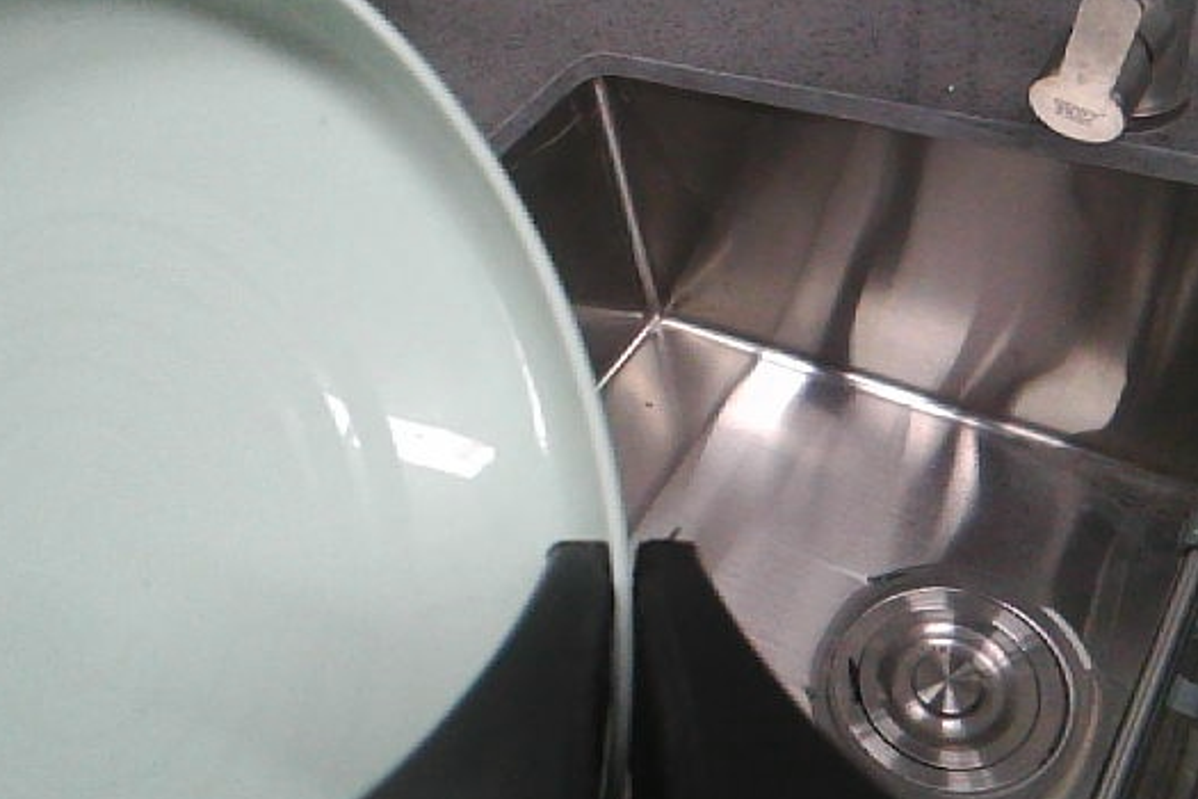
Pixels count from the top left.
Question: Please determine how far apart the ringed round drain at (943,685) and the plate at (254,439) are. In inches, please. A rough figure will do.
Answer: 19

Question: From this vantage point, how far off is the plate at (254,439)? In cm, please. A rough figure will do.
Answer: 15

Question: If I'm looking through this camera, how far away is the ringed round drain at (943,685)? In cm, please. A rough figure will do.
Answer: 57

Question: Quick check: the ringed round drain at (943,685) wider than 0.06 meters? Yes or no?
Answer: Yes

